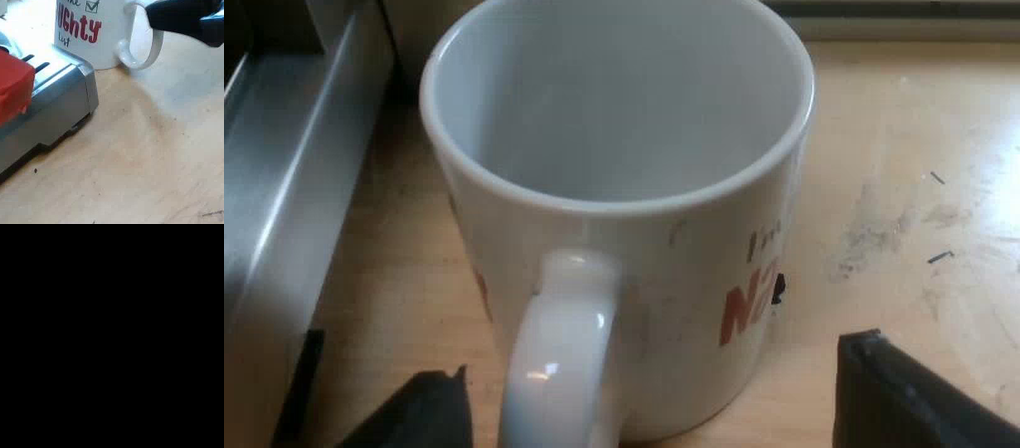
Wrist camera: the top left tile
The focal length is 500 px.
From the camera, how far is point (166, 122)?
46.0 cm.
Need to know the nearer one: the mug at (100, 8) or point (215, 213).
Point (215, 213).
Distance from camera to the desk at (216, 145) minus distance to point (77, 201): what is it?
7.1 cm.
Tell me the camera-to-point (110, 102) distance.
47.3 cm.
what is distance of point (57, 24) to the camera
50.6 cm.
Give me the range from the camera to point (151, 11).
43.6 cm.
